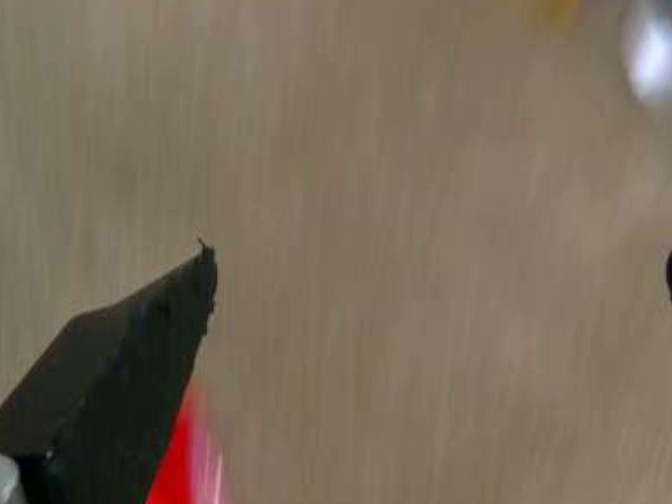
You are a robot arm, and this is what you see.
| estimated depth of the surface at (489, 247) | 21 in. |
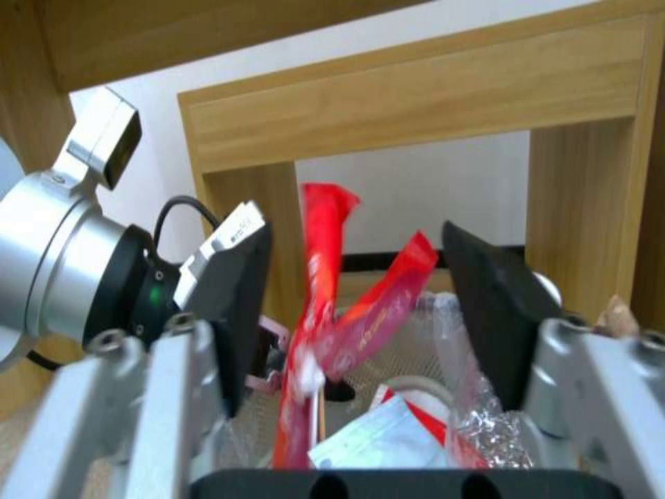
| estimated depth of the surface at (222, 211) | 22 in. |
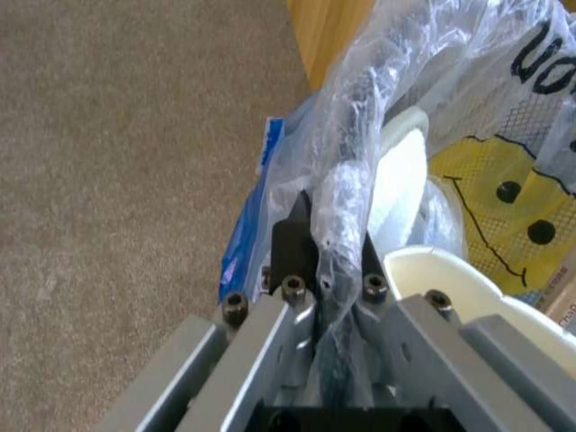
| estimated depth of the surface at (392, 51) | 5 in. |
